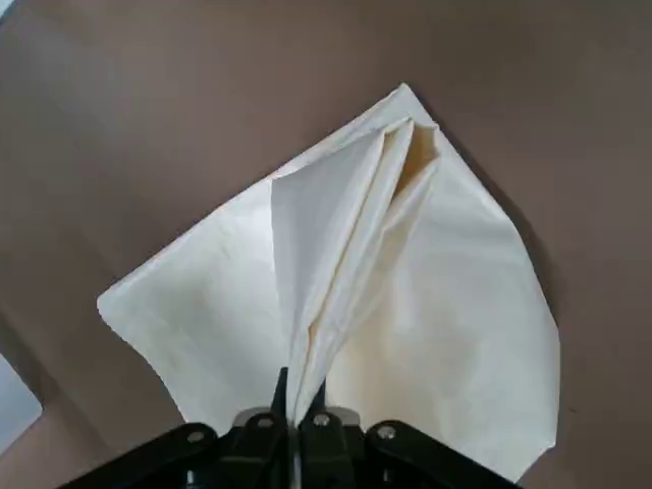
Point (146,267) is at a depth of 391 mm.
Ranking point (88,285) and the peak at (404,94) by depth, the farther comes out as point (88,285).
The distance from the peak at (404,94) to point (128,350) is 380 mm.
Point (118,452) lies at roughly 442 mm from the camera.
